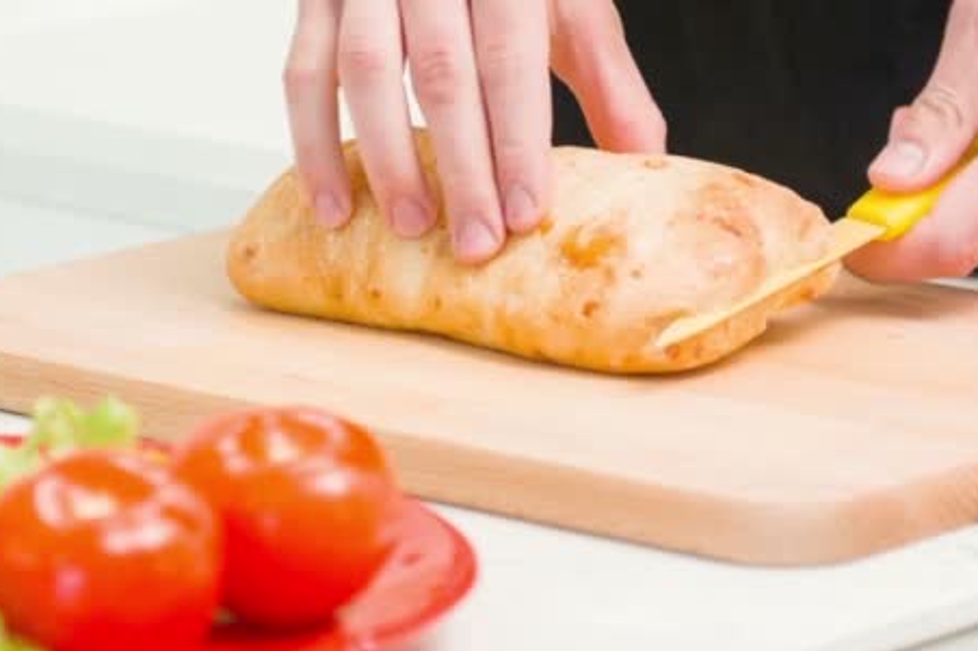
the bread roll actual length (m): 0.2
3D distance between the bread roll near (548, 271) and the yellow knife near (842, 241) (m): 0.1
the knife handle near (907, 202) depth (m): 1.2
